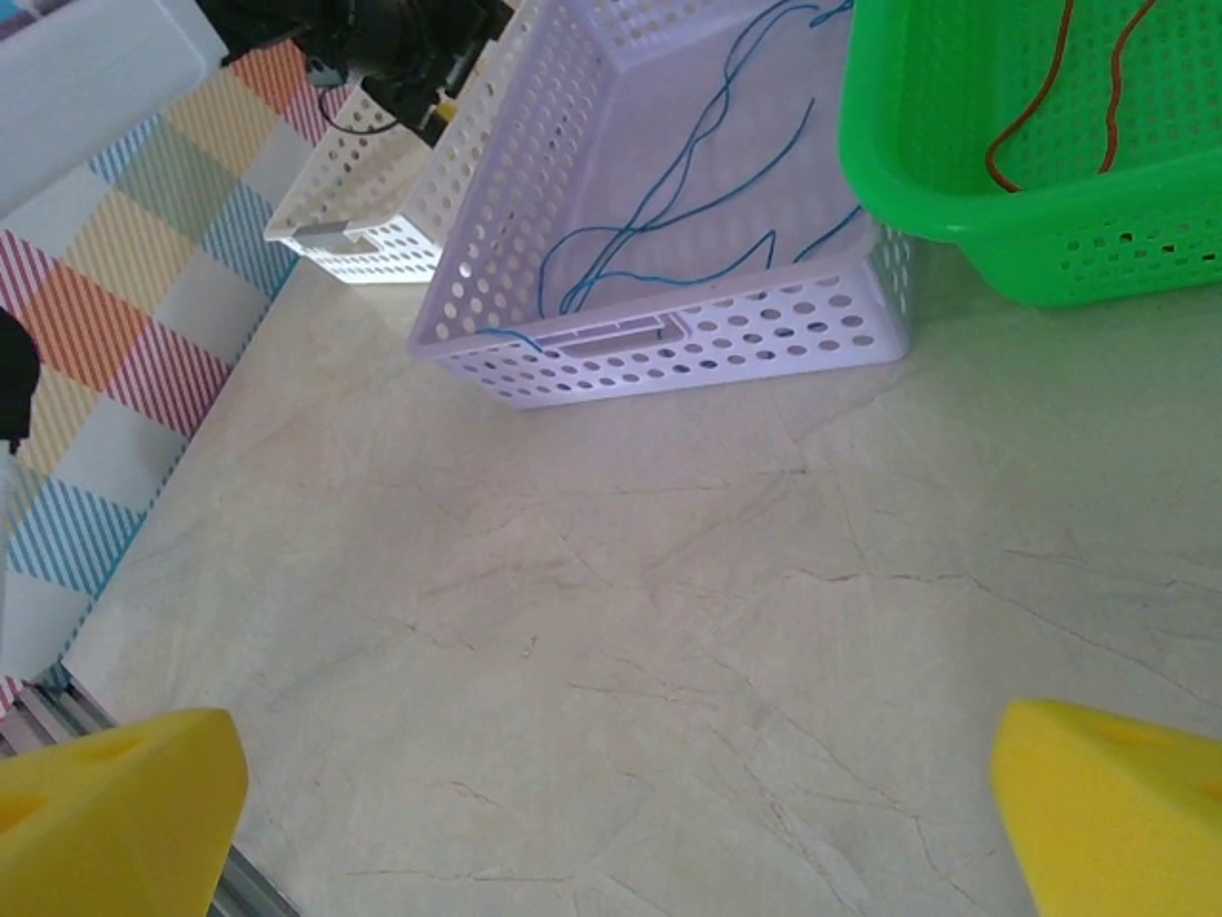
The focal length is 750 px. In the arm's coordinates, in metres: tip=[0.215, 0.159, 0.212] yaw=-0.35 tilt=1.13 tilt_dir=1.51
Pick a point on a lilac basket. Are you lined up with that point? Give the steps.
Lilac basket: at (669, 352)
Going straight down, the gripper lands at: (947, 876)
Offset right in the image ≈ -0.064 m
Offset up in the image ≈ 0.222 m
Image right, in the arm's axes = (cos(yaw), sin(yaw)) = (cos(-0.35), sin(-0.35)) = (0.939, -0.343)
Image up, in the arm's axes = (-sin(yaw), cos(yaw)) = (0.343, 0.939)
Move = offset right × image right + offset up × image up = -0.064 × (0.939, -0.343) + 0.222 × (0.343, 0.939) = (0.016, 0.230) m
New position = tip + move = (0.215, 0.159) + (0.016, 0.230) = (0.231, 0.389) m
Distance to move = √(0.016² + 0.230²) = 0.231 m
Lined up (within 0.02 m)? 0.231 ≥ 0.02, so no
